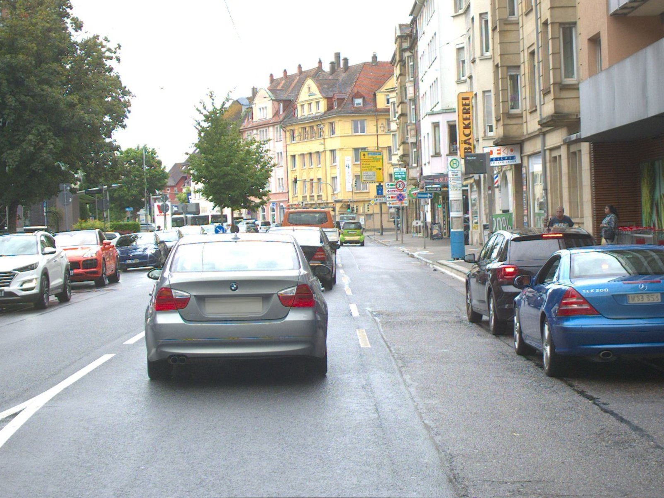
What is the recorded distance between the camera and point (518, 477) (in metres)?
8.57

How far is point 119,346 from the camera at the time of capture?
710 inches

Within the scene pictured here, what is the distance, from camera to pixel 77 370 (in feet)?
49.2

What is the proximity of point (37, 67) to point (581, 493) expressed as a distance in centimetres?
5184

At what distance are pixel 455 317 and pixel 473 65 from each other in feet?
157

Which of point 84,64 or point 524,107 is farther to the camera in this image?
point 84,64

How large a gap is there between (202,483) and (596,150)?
31068mm

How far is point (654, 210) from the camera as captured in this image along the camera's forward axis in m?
36.7

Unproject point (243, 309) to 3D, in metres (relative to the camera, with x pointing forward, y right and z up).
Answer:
(12.64, -0.78, -0.54)

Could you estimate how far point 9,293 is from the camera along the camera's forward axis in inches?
1114

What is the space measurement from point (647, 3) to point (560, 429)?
2310 cm

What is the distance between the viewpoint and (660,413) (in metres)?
11.5

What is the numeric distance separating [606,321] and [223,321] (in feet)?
11.9

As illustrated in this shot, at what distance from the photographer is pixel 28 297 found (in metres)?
28.4

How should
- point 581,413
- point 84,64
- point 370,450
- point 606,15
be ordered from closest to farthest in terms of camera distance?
point 370,450 < point 581,413 < point 606,15 < point 84,64

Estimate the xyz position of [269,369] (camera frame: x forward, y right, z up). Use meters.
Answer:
(12.66, -0.55, -1.07)

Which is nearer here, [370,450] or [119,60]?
[370,450]

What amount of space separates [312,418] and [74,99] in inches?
1864

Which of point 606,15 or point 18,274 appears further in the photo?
point 606,15

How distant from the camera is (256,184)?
2341 inches

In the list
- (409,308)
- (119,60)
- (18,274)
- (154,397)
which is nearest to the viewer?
(154,397)

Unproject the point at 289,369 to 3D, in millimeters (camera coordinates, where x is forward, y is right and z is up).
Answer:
(12696, -380, -1072)

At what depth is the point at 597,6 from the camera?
120 ft
